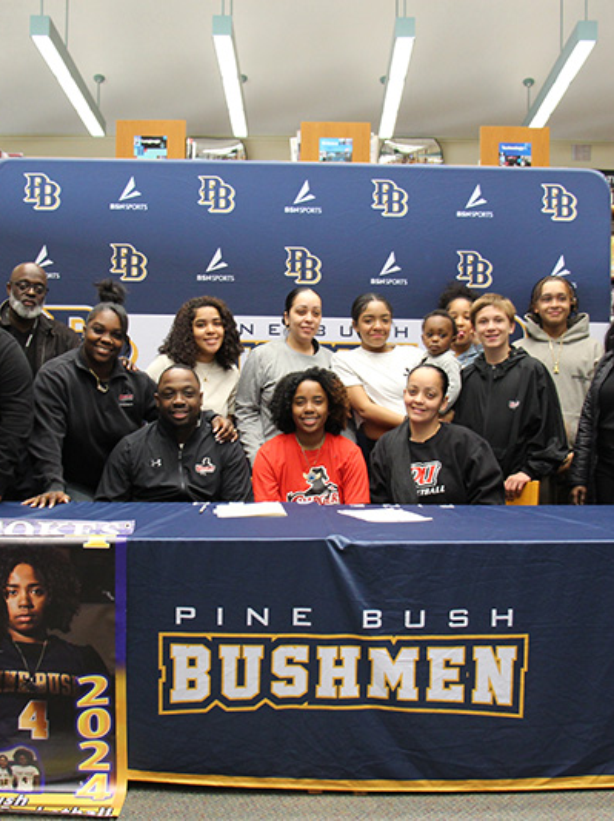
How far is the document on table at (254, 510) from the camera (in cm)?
193.8
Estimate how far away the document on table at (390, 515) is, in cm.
190.5
